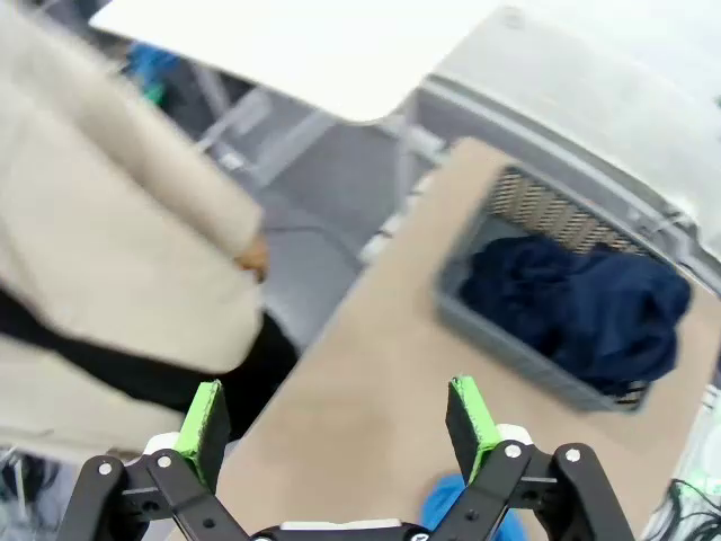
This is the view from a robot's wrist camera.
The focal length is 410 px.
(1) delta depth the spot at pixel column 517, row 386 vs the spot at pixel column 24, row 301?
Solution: 23.4 cm
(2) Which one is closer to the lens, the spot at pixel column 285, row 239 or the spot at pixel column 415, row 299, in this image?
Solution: The spot at pixel column 415, row 299
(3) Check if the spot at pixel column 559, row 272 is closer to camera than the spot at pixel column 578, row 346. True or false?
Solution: False
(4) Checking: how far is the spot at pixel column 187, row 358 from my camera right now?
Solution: 50.8 cm
